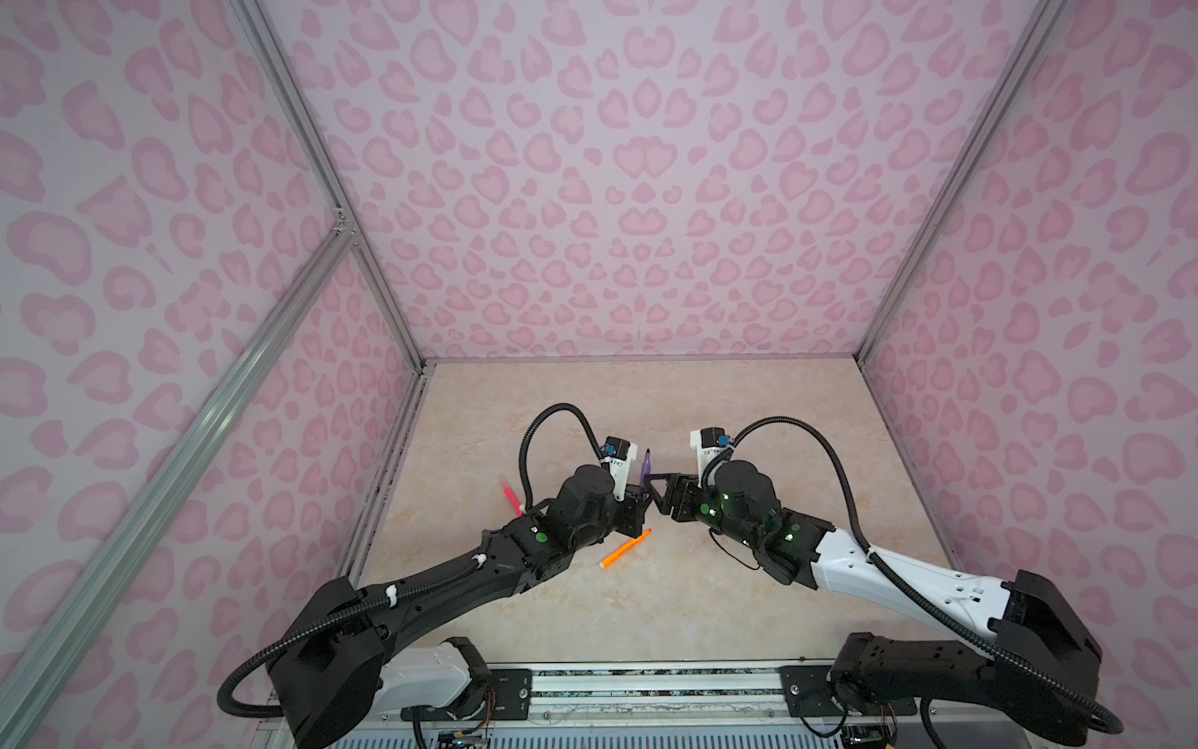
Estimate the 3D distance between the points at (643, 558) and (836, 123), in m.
0.876
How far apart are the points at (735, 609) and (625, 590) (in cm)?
19.9
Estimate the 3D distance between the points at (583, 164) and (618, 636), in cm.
86.8
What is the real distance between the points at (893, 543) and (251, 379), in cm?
114.1
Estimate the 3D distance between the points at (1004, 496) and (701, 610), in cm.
57.8
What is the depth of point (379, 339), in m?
1.109
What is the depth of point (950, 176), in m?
0.897
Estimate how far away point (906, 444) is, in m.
1.107
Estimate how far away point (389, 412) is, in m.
1.153
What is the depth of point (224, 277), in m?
0.679
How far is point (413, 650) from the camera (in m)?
0.573
